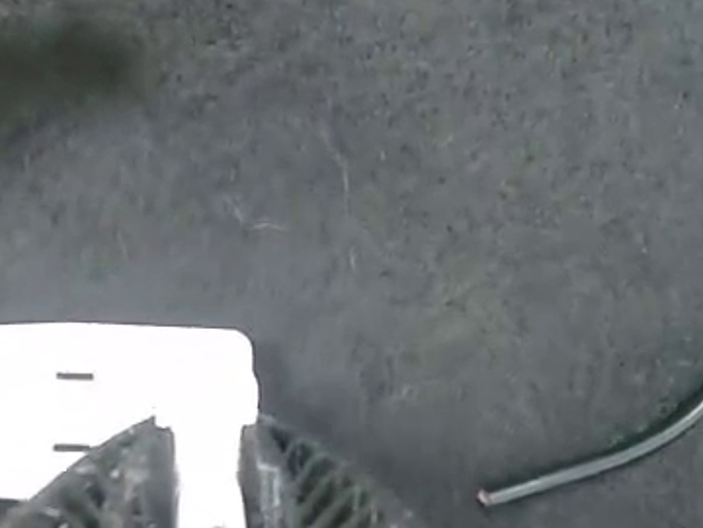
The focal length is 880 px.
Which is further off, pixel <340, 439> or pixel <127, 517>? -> Pixel <340, 439>
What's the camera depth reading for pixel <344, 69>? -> About 15.9 cm
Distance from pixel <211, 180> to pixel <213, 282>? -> About 1.8 cm
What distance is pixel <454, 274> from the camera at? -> About 16.3 cm
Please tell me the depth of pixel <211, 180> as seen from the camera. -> About 15.5 cm
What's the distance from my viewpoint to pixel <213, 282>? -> About 15.5 cm
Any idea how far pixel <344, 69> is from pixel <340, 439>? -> About 6.6 cm
